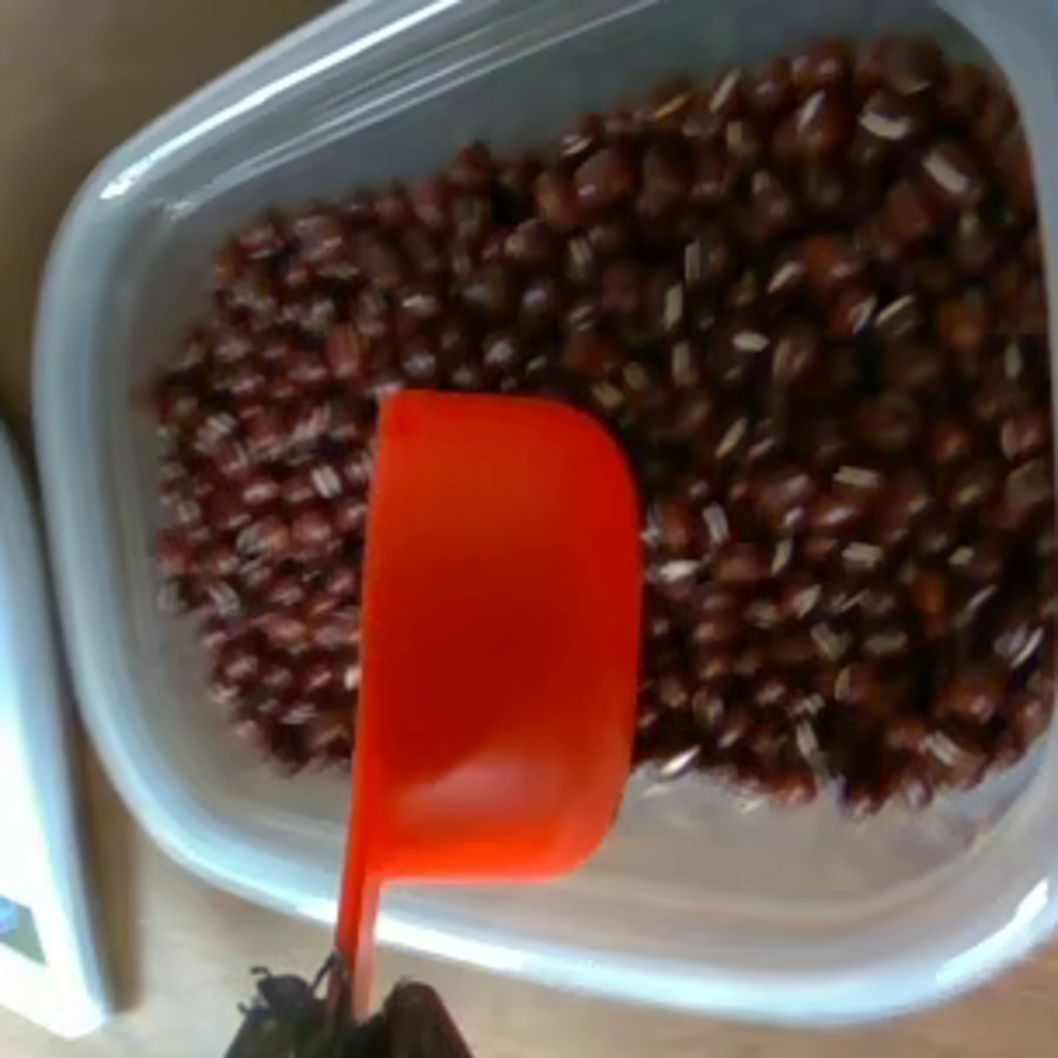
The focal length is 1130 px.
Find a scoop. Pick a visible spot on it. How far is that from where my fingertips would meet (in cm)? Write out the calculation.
Where the fingertips would meet: pixel (367, 1040), depth ~ 9.5 cm
Scoop: pixel (499, 527), depth ~ 10.5 cm
Forward = object depth - fingertip depth = 10.5 - 9.5 = 1.0 cm
Right of the fingertips ~ 1.2 cm
Down from the fingertips ~ -4.4 cm
Total distance = sqrt(forward**2 + right**2 + down**2) = sqrt(1.0**2 + 1.2**2 + (-4.4)**2) = 4.7 cm
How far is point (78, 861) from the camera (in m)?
0.346
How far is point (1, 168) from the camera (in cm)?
33.1
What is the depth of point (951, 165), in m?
0.118
